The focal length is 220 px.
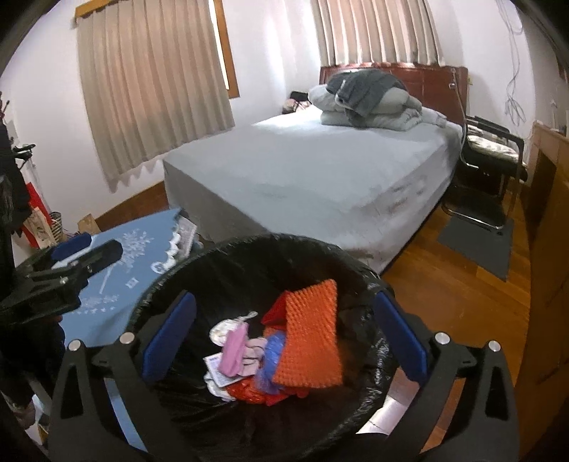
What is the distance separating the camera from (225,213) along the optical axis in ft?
2.391

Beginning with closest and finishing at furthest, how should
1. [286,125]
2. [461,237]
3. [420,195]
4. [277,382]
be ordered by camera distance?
[277,382] → [420,195] → [461,237] → [286,125]

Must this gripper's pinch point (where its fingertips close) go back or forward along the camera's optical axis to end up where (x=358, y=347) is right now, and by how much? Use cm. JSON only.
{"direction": "forward", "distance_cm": 5.5}

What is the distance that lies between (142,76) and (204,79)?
2.232ft

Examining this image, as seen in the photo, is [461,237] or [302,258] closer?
[302,258]

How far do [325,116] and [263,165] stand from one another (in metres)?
0.954

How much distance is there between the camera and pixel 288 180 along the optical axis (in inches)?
25.34

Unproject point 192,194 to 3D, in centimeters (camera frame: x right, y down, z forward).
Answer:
(-48.8, -20.3, 105.4)

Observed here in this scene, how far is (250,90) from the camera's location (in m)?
2.229

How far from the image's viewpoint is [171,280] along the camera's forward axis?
0.300 meters

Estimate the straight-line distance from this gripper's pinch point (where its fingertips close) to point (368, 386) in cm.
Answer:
11.8

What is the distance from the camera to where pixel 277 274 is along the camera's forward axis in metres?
0.346

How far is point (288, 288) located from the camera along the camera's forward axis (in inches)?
13.66

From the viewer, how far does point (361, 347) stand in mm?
180

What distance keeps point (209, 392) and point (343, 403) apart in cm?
25.3

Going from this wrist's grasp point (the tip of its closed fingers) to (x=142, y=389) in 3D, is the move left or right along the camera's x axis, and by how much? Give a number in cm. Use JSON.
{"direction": "left", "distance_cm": 5.0}

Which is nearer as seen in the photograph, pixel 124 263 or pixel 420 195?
pixel 124 263

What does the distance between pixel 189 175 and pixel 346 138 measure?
0.811 meters

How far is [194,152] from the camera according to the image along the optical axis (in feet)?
4.115

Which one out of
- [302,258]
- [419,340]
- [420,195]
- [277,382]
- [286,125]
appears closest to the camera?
[419,340]

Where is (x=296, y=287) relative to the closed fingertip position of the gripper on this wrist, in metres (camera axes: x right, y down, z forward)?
(0.015, 0.049, 0.208)

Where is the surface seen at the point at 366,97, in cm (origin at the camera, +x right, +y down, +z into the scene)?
(46.8, -78.7, 102.9)

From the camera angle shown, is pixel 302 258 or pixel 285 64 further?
pixel 285 64

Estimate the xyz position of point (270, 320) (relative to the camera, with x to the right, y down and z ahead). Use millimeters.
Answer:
(-25, 139, 326)

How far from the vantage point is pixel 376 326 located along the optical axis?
0.613 ft

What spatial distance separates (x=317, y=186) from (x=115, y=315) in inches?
21.66

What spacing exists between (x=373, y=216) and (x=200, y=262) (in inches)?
18.13
